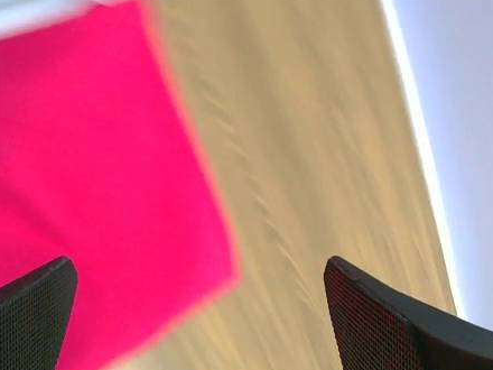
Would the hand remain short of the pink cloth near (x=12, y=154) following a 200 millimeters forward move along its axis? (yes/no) no
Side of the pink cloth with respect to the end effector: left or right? left
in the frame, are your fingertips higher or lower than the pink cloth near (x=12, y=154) lower
